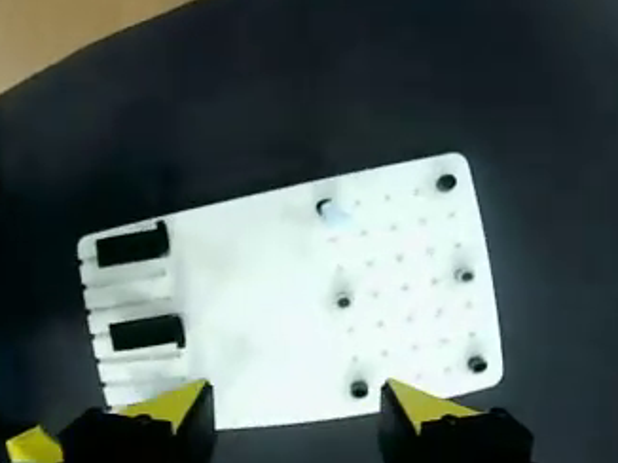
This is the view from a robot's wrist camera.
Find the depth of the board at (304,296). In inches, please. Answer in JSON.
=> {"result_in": 10.3}
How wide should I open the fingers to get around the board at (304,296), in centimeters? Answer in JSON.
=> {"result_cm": 16.0}
